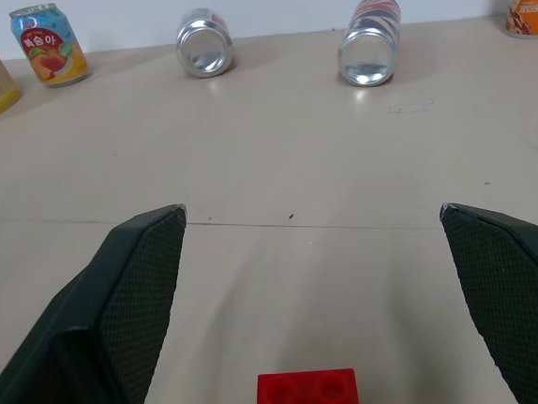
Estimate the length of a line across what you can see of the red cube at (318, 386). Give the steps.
True span: about 3.0 cm
Opposite edges: (257, 386), (356, 386)
Apparent span = 356 - 257 = 99 px
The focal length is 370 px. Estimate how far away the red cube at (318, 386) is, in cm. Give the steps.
Depth = focal length * true span / apparent span = 370 * 3.0 / 99 = 11.2 cm
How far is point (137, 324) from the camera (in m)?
0.068
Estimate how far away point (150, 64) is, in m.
0.521
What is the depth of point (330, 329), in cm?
16.0
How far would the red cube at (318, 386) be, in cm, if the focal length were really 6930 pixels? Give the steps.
Depth = focal length * true span / apparent span = 6930 * 3.0 / 99 = 210.0 cm
